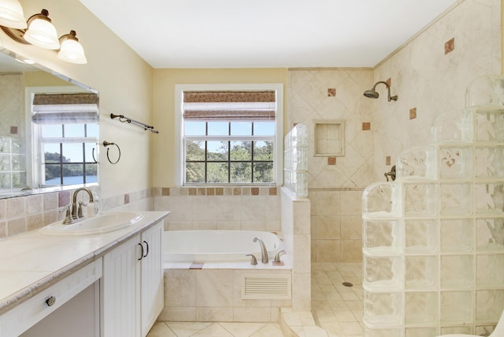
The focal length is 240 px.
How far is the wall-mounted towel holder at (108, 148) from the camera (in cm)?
203.3
